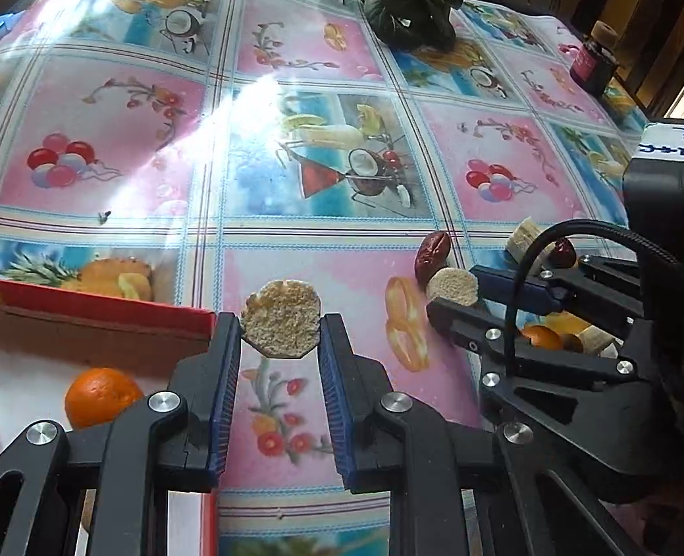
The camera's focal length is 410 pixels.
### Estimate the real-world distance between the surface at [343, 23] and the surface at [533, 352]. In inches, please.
It comes to 14.6 inches.

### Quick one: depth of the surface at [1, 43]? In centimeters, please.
It's about 20.0 centimeters away.

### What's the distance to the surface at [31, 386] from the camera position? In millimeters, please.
It's 143 millimeters away.

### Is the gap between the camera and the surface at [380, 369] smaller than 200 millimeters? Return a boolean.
True

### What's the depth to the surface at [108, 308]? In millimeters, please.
Looks like 156 millimeters.

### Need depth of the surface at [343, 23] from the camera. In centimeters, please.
36.3 centimeters from the camera.

